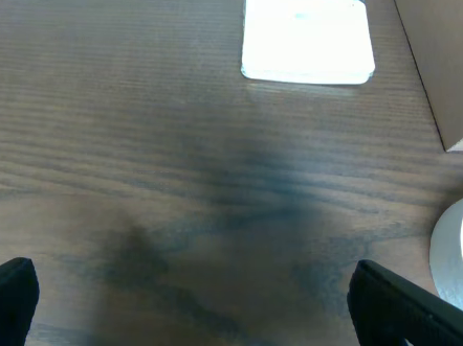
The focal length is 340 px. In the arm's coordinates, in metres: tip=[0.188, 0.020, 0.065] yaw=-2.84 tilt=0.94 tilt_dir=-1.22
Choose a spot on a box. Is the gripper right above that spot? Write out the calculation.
Box: pixel (458, 4)
Spot straight below the gripper: (197, 302)
Gap right in the image ≈ 0.143 m
Gap up in the image ≈ 0.145 m
Image right, in the arm's axes = (cos(yaw), sin(yaw)) = (cos(-2.84), sin(-2.84)) = (-0.955, -0.297)
Image up, in the arm's axes = (-sin(yaw), cos(yaw)) = (0.297, -0.955)
Move = gap right * image right + gap up * image up = 0.143 * (-0.955, -0.297) + 0.145 * (0.297, -0.955) = (-0.093, -0.181) m
Target = tip + move = (0.188, 0.020) + (-0.093, -0.181) = (0.095, -0.161) m
Length of the move = sqrt((-0.093)^2 + (-0.181)^2) = 0.203 m
Lined up (within 0.02 m)? 0.203 >= 0.02, so no
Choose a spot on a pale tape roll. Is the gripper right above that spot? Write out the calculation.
Pale tape roll: pixel (458, 277)
Spot straight below the gripper: (197, 302)
Gap right in the image ≈ 0.111 m
Gap up in the image ≈ 0.008 m
Image right, in the arm's axes = (cos(yaw), sin(yaw)) = (cos(-2.84), sin(-2.84)) = (-0.955, -0.297)
Image up, in the arm's axes = (-sin(yaw), cos(yaw)) = (0.297, -0.955)
Move = gap right * image right + gap up * image up = 0.111 * (-0.955, -0.297) + 0.008 * (0.297, -0.955) = (-0.104, -0.041) m
Target = tip + move = (0.188, 0.020) + (-0.104, -0.041) = (0.084, -0.021) m
Length of the move = sqrt((-0.104)^2 + (-0.041)^2) = 0.112 m
Lined up (within 0.02 m)? 0.112 >= 0.02, so no
